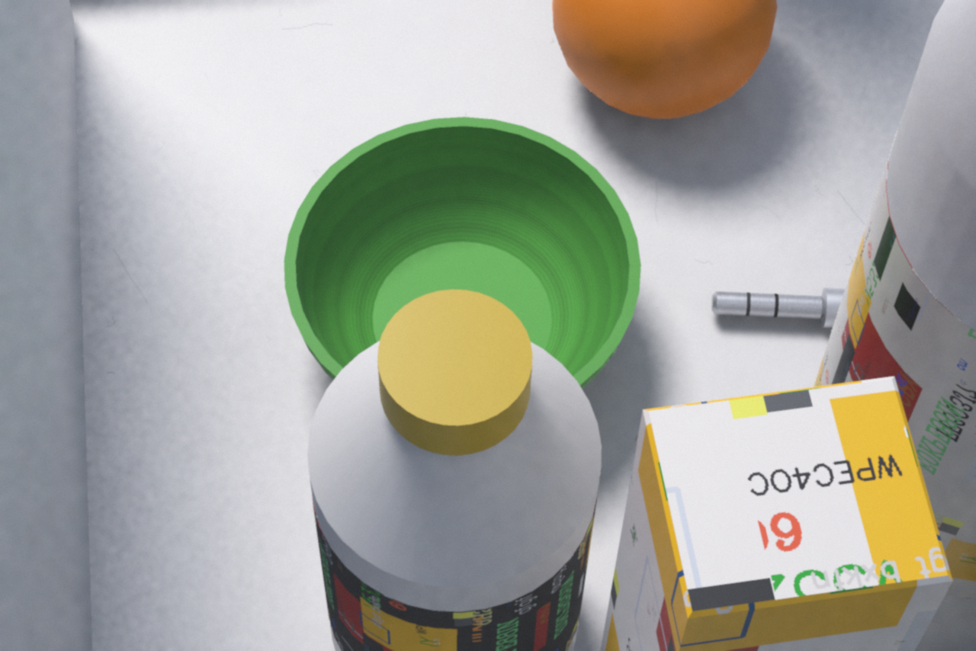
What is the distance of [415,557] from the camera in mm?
417

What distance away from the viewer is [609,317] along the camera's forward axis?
21.13 inches

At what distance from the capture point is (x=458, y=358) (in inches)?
15.69

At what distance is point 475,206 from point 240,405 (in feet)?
0.277

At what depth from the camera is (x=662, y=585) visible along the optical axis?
349 millimetres

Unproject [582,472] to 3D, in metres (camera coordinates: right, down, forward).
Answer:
(0.019, 0.030, 0.427)

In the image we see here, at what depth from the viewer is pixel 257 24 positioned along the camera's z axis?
606 millimetres

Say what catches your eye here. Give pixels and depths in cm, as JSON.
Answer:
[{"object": "bowl", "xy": [463, 234], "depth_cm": 56.5}]

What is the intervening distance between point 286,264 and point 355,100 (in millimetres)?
83

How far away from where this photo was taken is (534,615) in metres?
0.447

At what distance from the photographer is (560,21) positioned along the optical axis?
56.7 centimetres

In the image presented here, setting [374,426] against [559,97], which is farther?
[559,97]

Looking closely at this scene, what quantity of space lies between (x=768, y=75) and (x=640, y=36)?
0.066 m

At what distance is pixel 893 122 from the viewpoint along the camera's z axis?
0.592 metres

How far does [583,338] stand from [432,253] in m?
0.051

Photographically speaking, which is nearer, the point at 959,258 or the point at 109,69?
the point at 959,258

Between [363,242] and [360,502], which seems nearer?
[360,502]

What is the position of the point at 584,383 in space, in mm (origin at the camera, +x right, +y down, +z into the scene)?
(24, 15, 516)
